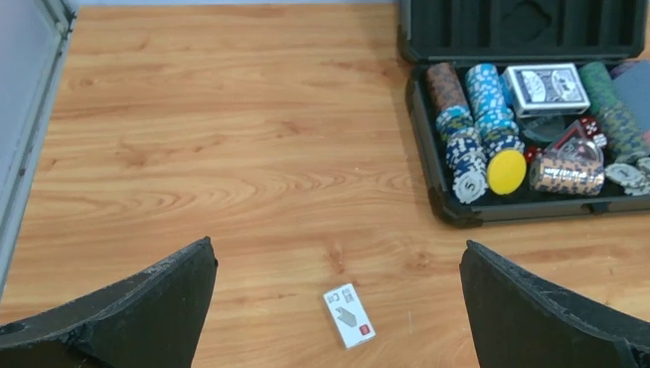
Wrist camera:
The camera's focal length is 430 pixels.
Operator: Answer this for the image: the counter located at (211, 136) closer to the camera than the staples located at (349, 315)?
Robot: No.
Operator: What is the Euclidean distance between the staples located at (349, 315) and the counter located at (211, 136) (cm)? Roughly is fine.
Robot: 27cm.
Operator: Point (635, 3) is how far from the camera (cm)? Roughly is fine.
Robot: 56cm.
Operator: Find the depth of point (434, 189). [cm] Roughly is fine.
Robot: 46cm.
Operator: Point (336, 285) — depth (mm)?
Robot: 430mm.
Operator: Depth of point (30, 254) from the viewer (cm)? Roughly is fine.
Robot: 43cm.
